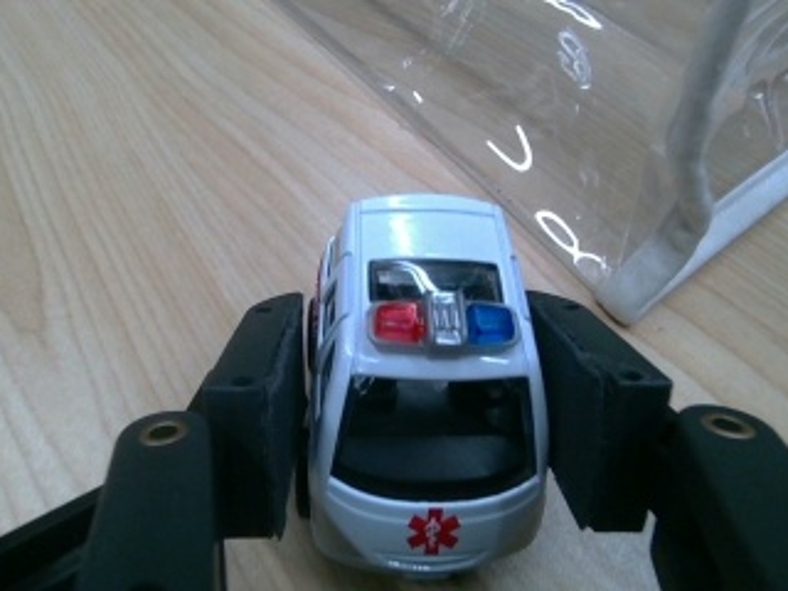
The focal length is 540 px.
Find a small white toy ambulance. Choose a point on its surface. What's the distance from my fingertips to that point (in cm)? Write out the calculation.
Where the fingertips would meet: at (410, 326), depth ≈ 11.2 cm
Small white toy ambulance: at (422, 464), depth ≈ 7.1 cm
Ahead = object depth - fingertip depth = 7.1 - 11.2 = -4.1 cm
Right of the fingertips ≈ -0.2 cm
Down from the fingertips ≈ 1.6 cm
Total distance = sqrt(ahead^2 + right^2 + down^2) = sqrt((-4.1)^2 + (-0.2)^2 + 1.6^2) = 4.4 cm
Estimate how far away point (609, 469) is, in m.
0.07
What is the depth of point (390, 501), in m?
0.07
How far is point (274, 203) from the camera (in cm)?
14.6
